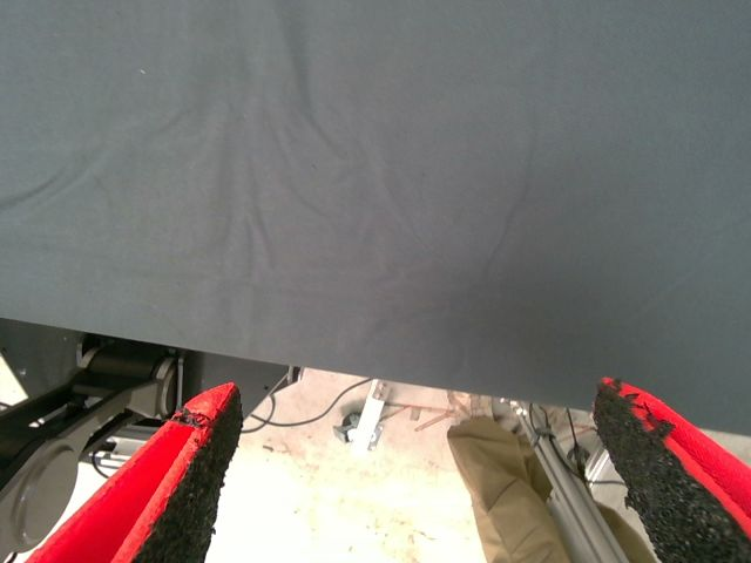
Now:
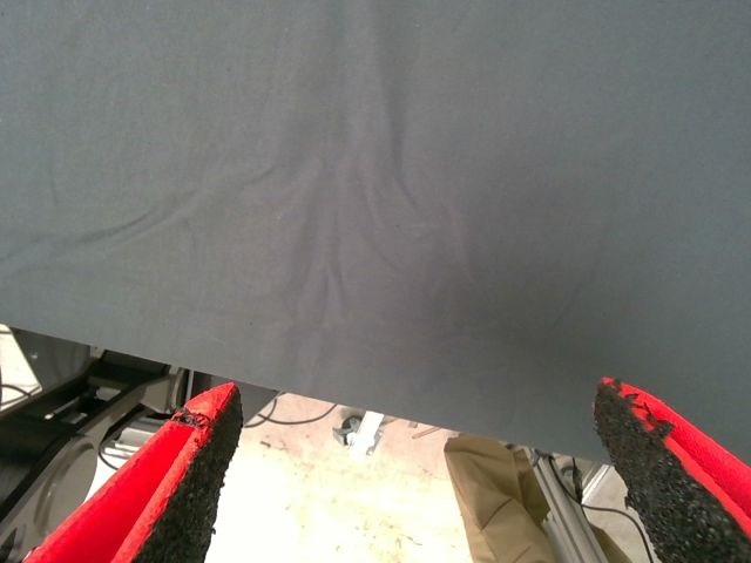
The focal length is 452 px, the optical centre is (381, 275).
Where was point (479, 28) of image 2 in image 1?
out of view
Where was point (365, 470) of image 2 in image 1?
[371, 467]
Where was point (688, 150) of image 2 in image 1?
[604, 61]
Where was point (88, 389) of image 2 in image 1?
[74, 398]
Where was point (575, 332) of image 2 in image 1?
[514, 266]
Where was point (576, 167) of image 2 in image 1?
[490, 88]
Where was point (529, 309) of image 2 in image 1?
[463, 244]
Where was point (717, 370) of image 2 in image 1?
[668, 296]
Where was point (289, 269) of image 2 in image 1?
[210, 221]
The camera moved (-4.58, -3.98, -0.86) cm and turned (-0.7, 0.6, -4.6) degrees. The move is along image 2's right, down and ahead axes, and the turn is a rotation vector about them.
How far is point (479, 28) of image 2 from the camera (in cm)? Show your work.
Same point in image 1: out of view, so can't triangulate
Depth ≈ 23.1 cm
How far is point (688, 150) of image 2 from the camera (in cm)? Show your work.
Same point in image 1: (604, 61)
Lens distortion: small
Without the rotation = (604, 61) rotated by (0.7, -0.6, 4.6) degrees = (616, 74)
Shift in y = 74 - 150 = -76 px
Pixels from centre = 74 - 275 = -201 px
Depth = (focal length · move down - pixels from centre · move ahead) / shift = (452 · (-3.98) - (-201) · (-0.86)) / (-76) = (-1798.96 - 172.86) / (-76) = -1971.82 / (-76) = 25.9 cm
